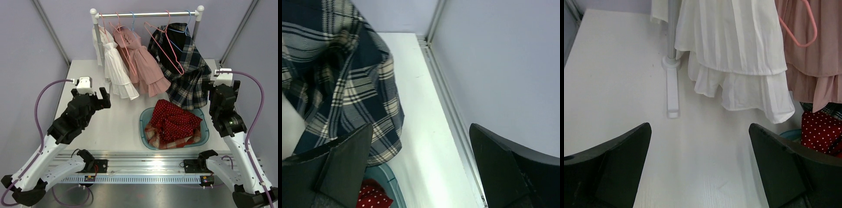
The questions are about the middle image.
Q: How much farther forward along the tool axis is the plaid skirt seen at (x=339, y=86) than the fingertips? (in centimeters)
A: 8.4
Q: Relative to the hand, does the plaid skirt seen at (x=339, y=86) fall on the left or right?
A: left
